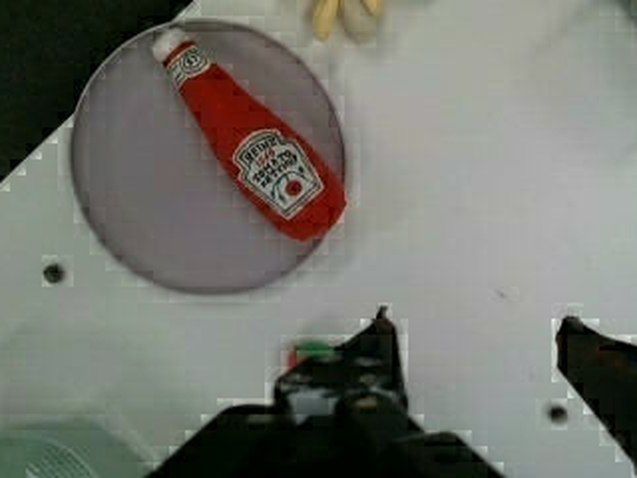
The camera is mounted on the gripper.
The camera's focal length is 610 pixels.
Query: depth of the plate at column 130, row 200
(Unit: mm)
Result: 528 mm.
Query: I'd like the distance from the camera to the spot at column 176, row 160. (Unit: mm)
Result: Its depth is about 528 mm.
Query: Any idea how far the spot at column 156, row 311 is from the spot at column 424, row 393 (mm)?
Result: roughly 243 mm
